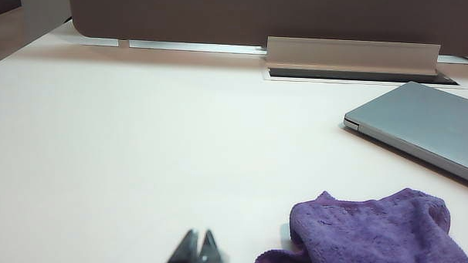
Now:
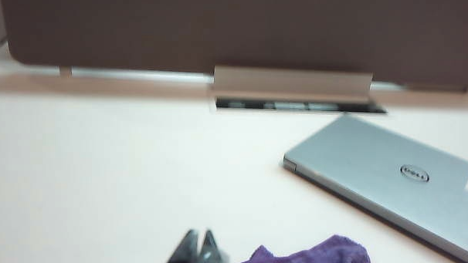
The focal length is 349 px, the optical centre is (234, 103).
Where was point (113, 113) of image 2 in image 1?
[169, 78]
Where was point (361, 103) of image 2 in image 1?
[428, 75]
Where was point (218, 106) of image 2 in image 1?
[271, 75]
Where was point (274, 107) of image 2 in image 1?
[330, 76]
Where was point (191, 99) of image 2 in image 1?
[245, 67]
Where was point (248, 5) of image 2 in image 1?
out of view
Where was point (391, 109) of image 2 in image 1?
[462, 81]
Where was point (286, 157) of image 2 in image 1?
[347, 118]
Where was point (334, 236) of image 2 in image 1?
[406, 189]
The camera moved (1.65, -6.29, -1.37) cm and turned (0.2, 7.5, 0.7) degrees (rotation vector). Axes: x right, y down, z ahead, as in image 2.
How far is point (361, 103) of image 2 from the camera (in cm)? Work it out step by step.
Same point in image 1: (428, 75)
Lens distortion: small
Without the rotation = (428, 75) rotated by (-0.2, -7.5, -0.7) degrees = (372, 76)
Shift in y = 76 − 103 = -27 px
Pixels from centre = 76 − 103 = -27 px
Depth = (focal length × move down − pixels from centre × move ahead) ÷ shift = (349 × (-6.29) − (-27) × (-1.37)) ÷ (-27) = (-2195.21 − 36.99) ÷ (-27) = -2232.2 ÷ (-27) = 82.7 cm
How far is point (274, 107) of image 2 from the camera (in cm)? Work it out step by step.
Same point in image 1: (330, 76)
Lens distortion: small
Without the rotation = (330, 76) rotated by (-0.2, -7.5, -0.7) degrees = (282, 77)
Shift in y = 77 − 107 = -30 px
Pixels from centre = 77 − 103 = -26 px
Depth = (focal length × move down − pixels from centre × move ahead) ÷ shift = (349 × (-6.29) − (-26) × (-1.37)) ÷ (-30) = (-2195.21 − 35.62) ÷ (-30) = -2230.83 ÷ (-30) = 74.4 cm
